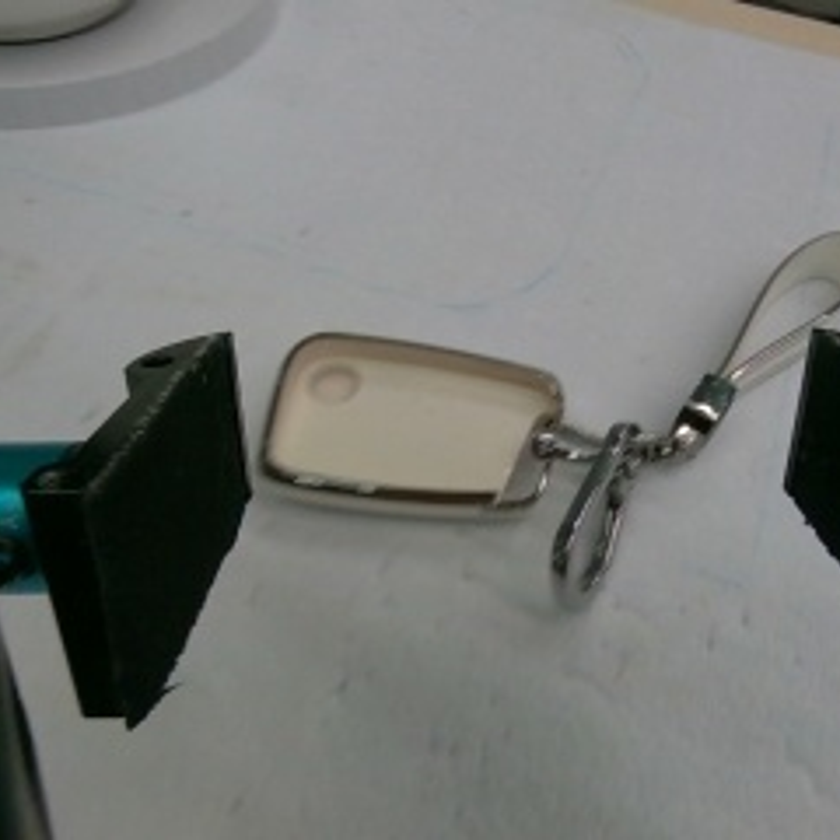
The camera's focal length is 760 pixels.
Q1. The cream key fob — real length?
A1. Estimated 59 millimeters.

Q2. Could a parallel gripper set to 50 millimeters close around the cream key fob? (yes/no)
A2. yes

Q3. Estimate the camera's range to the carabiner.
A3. It's roughly 164 millimeters from the lens.

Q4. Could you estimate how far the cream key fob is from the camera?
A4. Around 175 millimeters.

